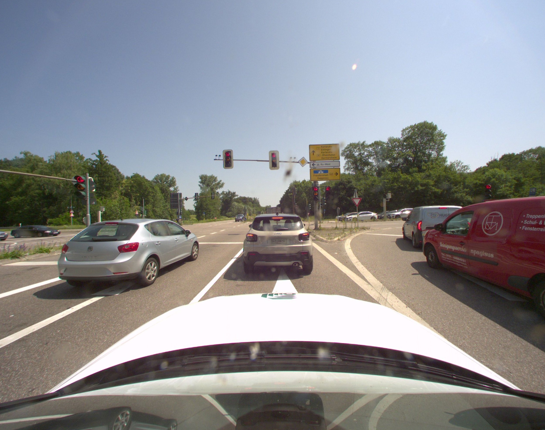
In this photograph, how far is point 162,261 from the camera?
5077 millimetres

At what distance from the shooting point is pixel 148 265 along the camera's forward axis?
4565 millimetres

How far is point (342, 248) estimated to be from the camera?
29.7 ft

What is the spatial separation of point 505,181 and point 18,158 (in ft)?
490

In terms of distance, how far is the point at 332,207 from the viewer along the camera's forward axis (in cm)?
5722

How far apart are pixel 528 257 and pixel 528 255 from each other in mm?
31

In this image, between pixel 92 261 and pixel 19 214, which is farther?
pixel 19 214

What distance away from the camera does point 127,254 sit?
165 inches

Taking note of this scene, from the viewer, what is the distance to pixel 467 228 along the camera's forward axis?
433 cm

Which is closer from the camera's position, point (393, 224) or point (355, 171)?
point (393, 224)

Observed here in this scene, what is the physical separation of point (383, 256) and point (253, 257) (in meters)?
4.81

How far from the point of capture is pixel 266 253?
5035mm

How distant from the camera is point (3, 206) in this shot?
64.0 metres

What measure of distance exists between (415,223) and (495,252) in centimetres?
560

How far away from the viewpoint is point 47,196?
61636 mm

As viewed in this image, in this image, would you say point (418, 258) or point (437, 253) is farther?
point (418, 258)

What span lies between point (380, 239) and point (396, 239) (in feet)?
2.55

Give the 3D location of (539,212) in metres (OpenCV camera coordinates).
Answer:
(3.92, -0.03, 3.03)

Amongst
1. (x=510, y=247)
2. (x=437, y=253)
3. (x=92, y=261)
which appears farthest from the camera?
(x=437, y=253)

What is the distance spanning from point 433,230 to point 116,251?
299 inches

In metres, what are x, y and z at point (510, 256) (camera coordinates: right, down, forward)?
(3.85, 0.66, 3.35)

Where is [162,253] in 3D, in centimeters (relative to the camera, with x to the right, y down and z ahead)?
(-260, 90, 503)

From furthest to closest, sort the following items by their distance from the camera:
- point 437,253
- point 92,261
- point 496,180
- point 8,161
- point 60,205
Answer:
point 8,161 > point 60,205 > point 496,180 > point 437,253 > point 92,261
